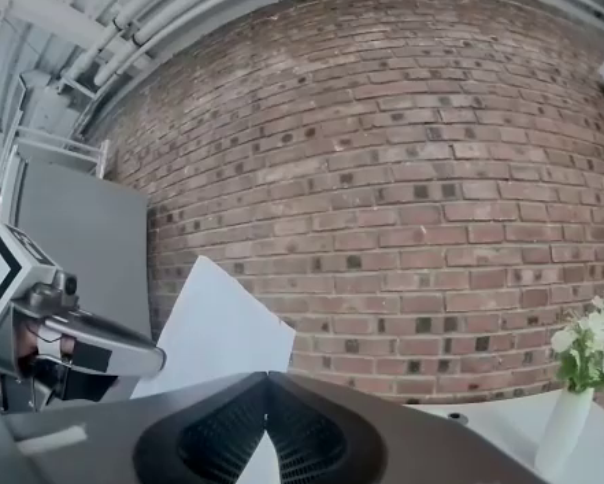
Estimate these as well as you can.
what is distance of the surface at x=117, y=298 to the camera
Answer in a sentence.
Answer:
The depth is 55 centimeters.
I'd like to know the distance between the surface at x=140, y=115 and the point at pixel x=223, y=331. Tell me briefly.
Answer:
roughly 147 centimeters
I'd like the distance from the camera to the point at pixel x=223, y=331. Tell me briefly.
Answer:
Maybe 19 centimeters.
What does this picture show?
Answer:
A wide-angle view from a gripper shows a brick wall, a white sheet beside another robotic gripper on the left, and a white vase of flowers on a white surface at the right.
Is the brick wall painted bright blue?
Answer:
No, the bricks are a reddish brown.
